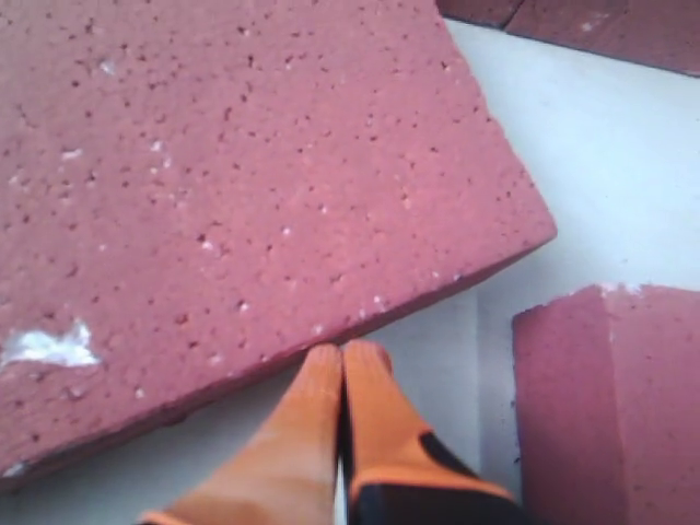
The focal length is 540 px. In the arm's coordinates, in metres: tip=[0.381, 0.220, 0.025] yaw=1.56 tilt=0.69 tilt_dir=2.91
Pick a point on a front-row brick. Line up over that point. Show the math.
Front-row brick: pixel (613, 406)
Going straight down, the gripper lands at: (346, 383)
Error right in the picture ≈ 0.064 m
Error up in the picture ≈ -0.003 m
Picture right, in the arm's axes = (cos(yaw), sin(yaw)) = (cos(1.56), sin(1.56)) = (0.011, 1.000)
Picture up, in the arm's axes = (-sin(yaw), cos(yaw)) = (-1.000, 0.011)
Move = error right × picture right + error up × picture up = 0.064 × (0.011, 1.000) + (-0.003) × (-1.000, 0.011) = (0.004, 0.064) m
Target = tip + move = (0.381, 0.220) + (0.004, 0.064) = (0.385, 0.284) m
Distance to move = √(0.004² + 0.064²) = 0.064 m
Already lined up (within 0.02 m)? 0.064 ≥ 0.02, so no
